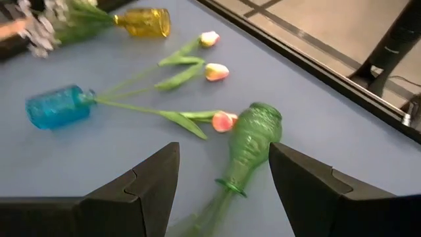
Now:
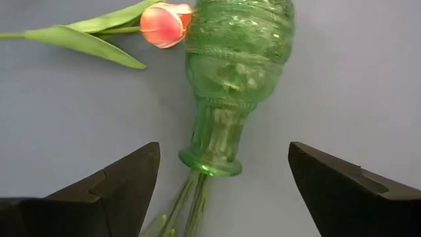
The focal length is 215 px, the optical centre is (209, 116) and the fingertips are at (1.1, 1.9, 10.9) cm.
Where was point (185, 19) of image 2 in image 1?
[234, 120]
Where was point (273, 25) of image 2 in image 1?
[271, 127]
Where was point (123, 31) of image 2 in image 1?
[202, 120]
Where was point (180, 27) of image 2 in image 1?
[231, 123]
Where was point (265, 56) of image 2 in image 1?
[266, 138]
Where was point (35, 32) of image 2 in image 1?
[163, 112]
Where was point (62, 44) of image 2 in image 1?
[173, 119]
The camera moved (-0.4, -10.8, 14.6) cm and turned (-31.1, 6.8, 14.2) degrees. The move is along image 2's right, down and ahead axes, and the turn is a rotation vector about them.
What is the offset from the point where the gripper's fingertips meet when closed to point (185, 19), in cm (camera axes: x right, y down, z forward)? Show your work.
In image 1: (234, 120)
Lens distortion: small
With the camera's turn undone = (234, 120) rotated by (31.1, -6.8, -14.2) degrees = (194, -11)
Parallax in y = -11 - 19 = -30 px
Pixels from centre = -11 - 116 = -127 px
Depth = (focal length * move down - pixels from centre * move ahead) / parallax = (215 * (-10.8) - (-127) * 14.6) / (-30) = (-2322 - (-1854.2)) / (-30) = -467.8 / (-30) = 15.6 cm
Right of the camera = (x - centre x) * depth / focal length = (185 - 209) * 15.6 / 215 = -1.7 cm
Down from the camera = (y - centre y) * depth / focal length = (19 - 116) * 15.6 / 215 = -7.0 cm
From the fingertips = (right, down, depth) - fingertips = (-1.7, -7.0, 15.6) - (1.1, 1.9, 10.9) = (-2.8, -8.9, 4.7) cm
Between the fingers? no
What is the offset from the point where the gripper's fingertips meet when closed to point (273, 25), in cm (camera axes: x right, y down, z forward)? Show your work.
In image 1: (271, 127)
Lens distortion: small
With the camera's turn undone = (271, 127) rotated by (31.1, -6.8, -14.2) degrees = (236, -12)
Parallax in x = 236 - 273 = -37 px
Pixels from centre = 236 - 209 = 27 px
Depth = (focal length * move right - pixels from centre * move ahead) / parallax = (215 * (-0.4) - 27 * 14.6) / (-37) = (-86 - 394.2) / (-37) = -480.2 / (-37) = 13.0 cm
Right of the camera = (x - centre x) * depth / focal length = (273 - 209) * 13.0 / 215 = 3.9 cm
Down from the camera = (y - centre y) * depth / focal length = (25 - 116) * 13.0 / 215 = -5.5 cm
From the fingertips = (right, down, depth) - fingertips = (3.9, -5.5, 13.0) - (1.1, 1.9, 10.9) = (2.8, -7.4, 2.1) cm
Between the fingers? no
